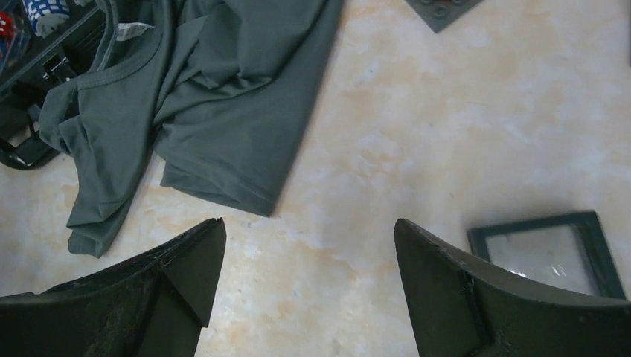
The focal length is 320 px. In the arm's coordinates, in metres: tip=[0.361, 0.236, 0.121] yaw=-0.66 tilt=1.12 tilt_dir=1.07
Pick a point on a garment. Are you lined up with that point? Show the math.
Garment: at (198, 91)
Spot straight below the gripper: (351, 237)
Gap right in the picture ~ -0.129 m
Gap up in the picture ~ 0.128 m
Picture right, in the arm's axes = (cos(yaw), sin(yaw)) = (cos(-0.66), sin(-0.66)) = (0.790, -0.613)
Picture up, in the arm's axes = (-sin(yaw), cos(yaw)) = (0.613, 0.790)
Move = gap right * picture right + gap up * picture up = -0.129 * (0.790, -0.613) + 0.128 * (0.613, 0.790) = (-0.023, 0.180) m
New position = tip + move = (0.361, 0.236) + (-0.023, 0.180) = (0.338, 0.416) m
Length of the move = sqrt((-0.023)**2 + 0.180**2) = 0.181 m
Lined up (within 0.02 m)? 0.181 >= 0.02, so no
